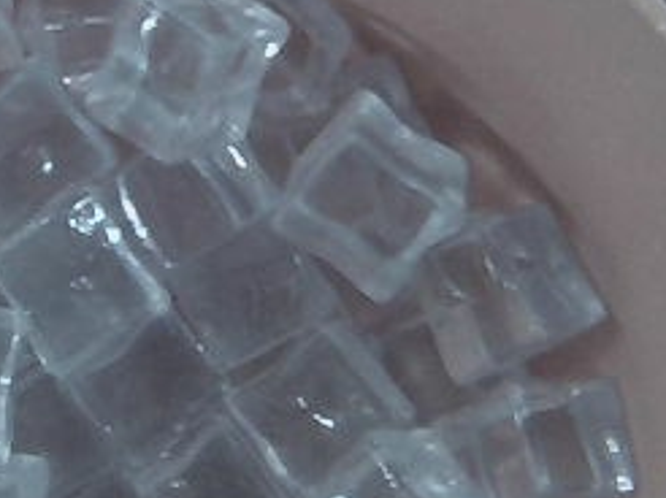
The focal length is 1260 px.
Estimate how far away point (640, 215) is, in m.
0.190
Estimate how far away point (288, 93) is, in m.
0.203
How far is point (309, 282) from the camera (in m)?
0.204
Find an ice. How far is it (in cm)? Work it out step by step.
Position in the image: (196, 41)
Edges: (115, 33), (257, 95)
Apparent span = √((257 − 115)² + (95 − 33)²) = 155 px
True span ≈ 2.4 cm
Depth = focal length × true span / apparent span = 1260 × 2.4 / 155 = 19.5 cm
